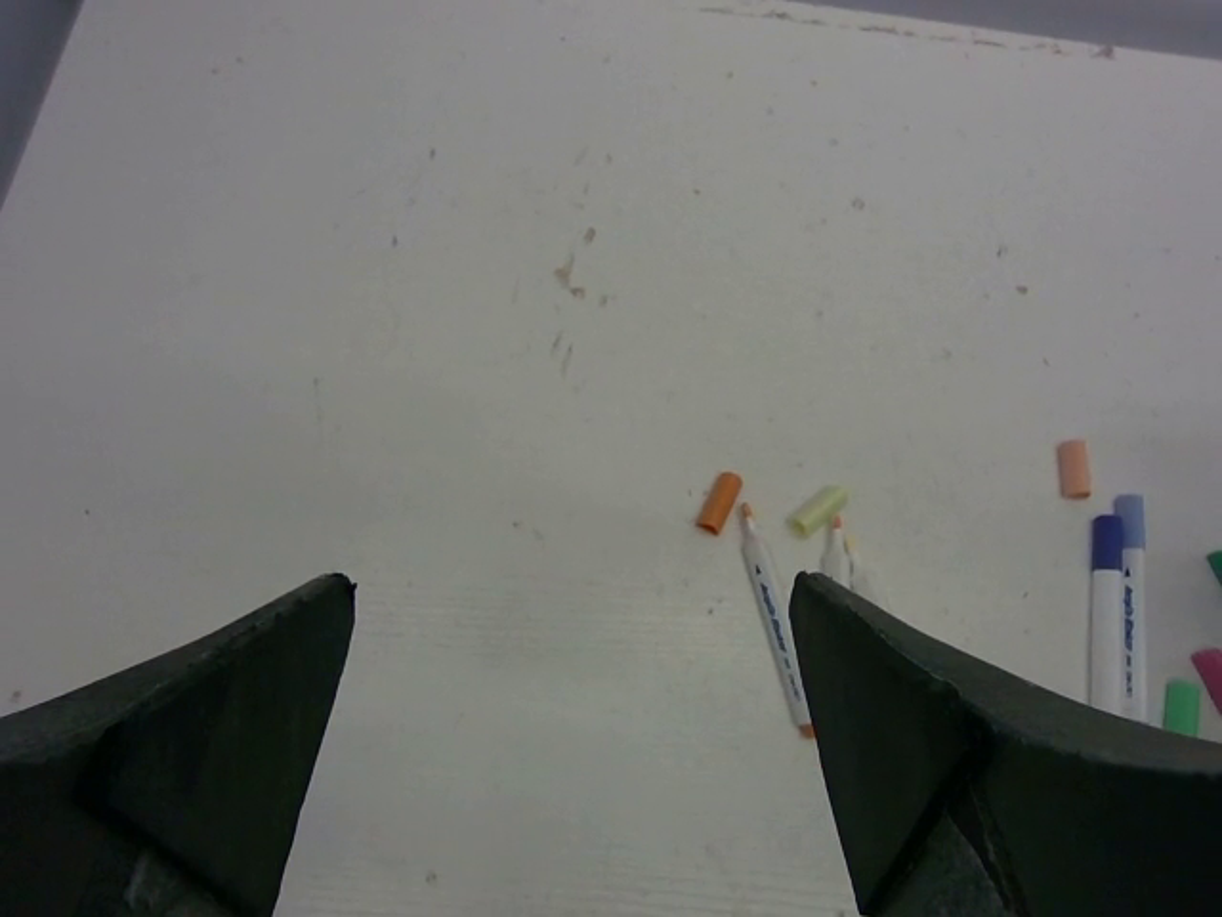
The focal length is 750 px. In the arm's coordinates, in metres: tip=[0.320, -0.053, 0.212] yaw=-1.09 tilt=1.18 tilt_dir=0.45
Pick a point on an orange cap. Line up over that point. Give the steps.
Orange cap: at (718, 505)
Spot straight below the gripper: (567, 666)
Error right in the image ~ 0.071 m
Error up in the image ~ 0.076 m
Image right, in the arm's axes = (cos(yaw), sin(yaw)) = (cos(-1.09), sin(-1.09)) = (0.462, -0.887)
Image up, in the arm's axes = (-sin(yaw), cos(yaw)) = (0.887, 0.462)
Move = error right * image right + error up * image up = 0.071 * (0.462, -0.887) + 0.076 * (0.887, 0.462) = (0.100, -0.028) m
New position = tip + move = (0.320, -0.053) + (0.100, -0.028) = (0.420, -0.081) m
Length of the move = sqrt(0.100**2 + (-0.028)**2) = 0.104 m
Lined up before the move (within 0.02 m)? 0.104 >= 0.02, so no
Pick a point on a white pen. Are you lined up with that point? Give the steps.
White pen: at (766, 591)
Spot straight below the gripper: (567, 666)
Error right in the image ~ 0.094 m
Error up in the image ~ 0.035 m
Image right, in the arm's axes = (cos(yaw), sin(yaw)) = (cos(-1.09), sin(-1.09)) = (0.462, -0.887)
Image up, in the arm's axes = (-sin(yaw), cos(yaw)) = (0.887, 0.462)
Move = error right * image right + error up * image up = 0.094 * (0.462, -0.887) + 0.035 * (0.887, 0.462) = (0.074, -0.067) m
New position = tip + move = (0.320, -0.053) + (0.074, -0.067) = (0.394, -0.120) m
Length of the move = sqrt(0.074**2 + (-0.067)**2) = 0.100 m
Lined up (within 0.02 m)? 0.100 >= 0.02, so no
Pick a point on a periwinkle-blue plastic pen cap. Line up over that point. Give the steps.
Periwinkle-blue plastic pen cap: at (1104, 530)
Spot straight below the gripper: (567, 666)
Error right in the image ~ 0.275 m
Error up in the image ~ 0.069 m
Image right, in the arm's axes = (cos(yaw), sin(yaw)) = (cos(-1.09), sin(-1.09)) = (0.462, -0.887)
Image up, in the arm's axes = (-sin(yaw), cos(yaw)) = (0.887, 0.462)
Move = error right * image right + error up * image up = 0.275 * (0.462, -0.887) + 0.069 * (0.887, 0.462) = (0.188, -0.212) m
New position = tip + move = (0.320, -0.053) + (0.188, -0.212) = (0.508, -0.265) m
Length of the move = sqrt(0.188**2 + (-0.212)**2) = 0.283 m
Lined up before the move (within 0.02 m)? 0.283 >= 0.02, so no
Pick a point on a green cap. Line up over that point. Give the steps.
Green cap: at (1180, 702)
Spot straight below the gripper: (567, 666)
Error right in the image ~ 0.296 m
Error up in the image ~ -0.016 m
Image right, in the arm's axes = (cos(yaw), sin(yaw)) = (cos(-1.09), sin(-1.09)) = (0.462, -0.887)
Image up, in the arm's axes = (-sin(yaw), cos(yaw)) = (0.887, 0.462)
Move = error right * image right + error up * image up = 0.296 * (0.462, -0.887) + (-0.016) * (0.887, 0.462) = (0.123, -0.270) m
New position = tip + move = (0.320, -0.053) + (0.123, -0.270) = (0.443, -0.323) m
Length of the move = sqrt(0.123**2 + (-0.270)**2) = 0.297 m
Lined up before the move (within 0.02 m)? 0.297 >= 0.02, so no
